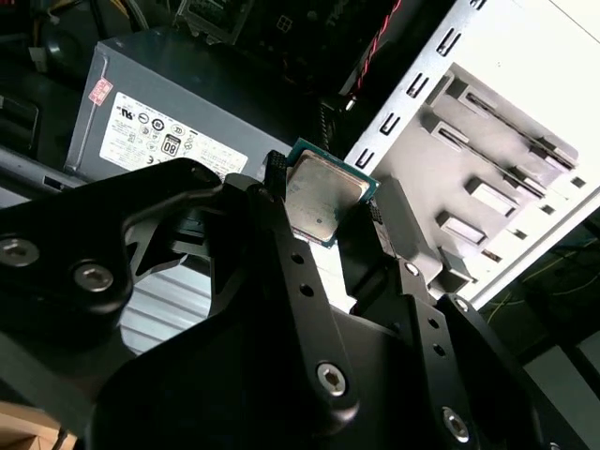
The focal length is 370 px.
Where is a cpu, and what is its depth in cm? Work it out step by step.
Pixel: (323, 199)
Opposite edges: (298, 231), (338, 161)
Span in the image = √((338 − 298)² + (231 − 161)²) = 81 px
Physical span ≈ 3.4 cm
Distance from the camera = focal length × physical span ÷ span in the image = 370 × 3.4 ÷ 81 = 15.5 cm
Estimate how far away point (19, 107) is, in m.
0.204
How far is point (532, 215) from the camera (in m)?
0.421
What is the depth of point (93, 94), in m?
0.197
